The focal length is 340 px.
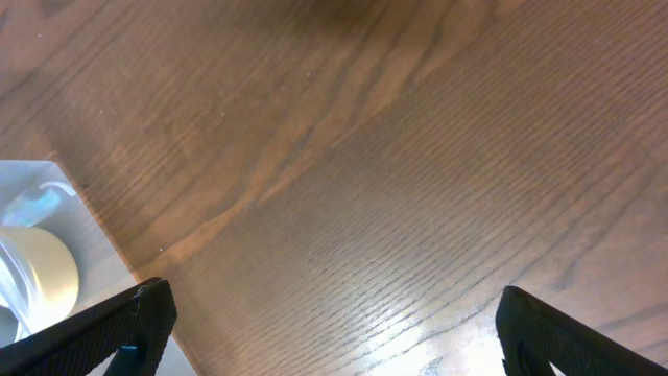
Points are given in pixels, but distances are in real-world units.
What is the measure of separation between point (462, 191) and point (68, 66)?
0.354 meters

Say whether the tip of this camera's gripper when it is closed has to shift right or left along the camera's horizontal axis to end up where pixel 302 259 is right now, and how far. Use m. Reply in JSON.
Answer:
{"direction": "left", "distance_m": 0.023}

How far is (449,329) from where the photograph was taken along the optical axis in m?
0.259

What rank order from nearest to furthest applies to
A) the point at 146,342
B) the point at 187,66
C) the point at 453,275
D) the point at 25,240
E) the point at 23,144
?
the point at 146,342 < the point at 453,275 < the point at 187,66 < the point at 25,240 < the point at 23,144

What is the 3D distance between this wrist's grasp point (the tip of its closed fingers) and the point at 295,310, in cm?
20.3

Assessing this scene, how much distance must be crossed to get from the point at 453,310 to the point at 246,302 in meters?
0.170

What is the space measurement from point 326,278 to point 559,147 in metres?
0.195

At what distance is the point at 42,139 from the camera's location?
316mm

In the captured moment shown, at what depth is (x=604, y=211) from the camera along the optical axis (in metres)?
0.228

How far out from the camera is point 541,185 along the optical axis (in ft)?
0.769

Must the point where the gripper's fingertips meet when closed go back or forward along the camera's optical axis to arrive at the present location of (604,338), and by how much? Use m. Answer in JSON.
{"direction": "back", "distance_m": 0.030}

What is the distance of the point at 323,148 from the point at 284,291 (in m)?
0.124

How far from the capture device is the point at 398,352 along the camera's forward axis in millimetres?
270

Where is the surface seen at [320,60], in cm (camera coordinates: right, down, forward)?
(-0.8, -9.6, 25.5)

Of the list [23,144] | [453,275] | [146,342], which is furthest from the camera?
[23,144]

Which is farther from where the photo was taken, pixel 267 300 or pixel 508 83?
pixel 267 300

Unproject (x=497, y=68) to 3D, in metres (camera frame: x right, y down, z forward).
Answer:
(0.115, -0.081, 0.232)

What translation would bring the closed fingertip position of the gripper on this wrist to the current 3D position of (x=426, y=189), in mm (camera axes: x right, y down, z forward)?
(71, -33, 156)

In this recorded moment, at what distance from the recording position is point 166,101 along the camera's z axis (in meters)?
0.285

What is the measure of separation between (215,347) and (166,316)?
0.787 feet

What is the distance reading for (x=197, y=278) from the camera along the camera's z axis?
29.9 cm

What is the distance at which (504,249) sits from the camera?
24.4cm

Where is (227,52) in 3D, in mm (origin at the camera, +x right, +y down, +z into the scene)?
(-83, -107, 270)

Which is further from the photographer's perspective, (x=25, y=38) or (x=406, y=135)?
(x=25, y=38)

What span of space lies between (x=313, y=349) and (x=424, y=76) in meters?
0.234

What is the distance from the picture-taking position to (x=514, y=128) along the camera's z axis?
234 mm
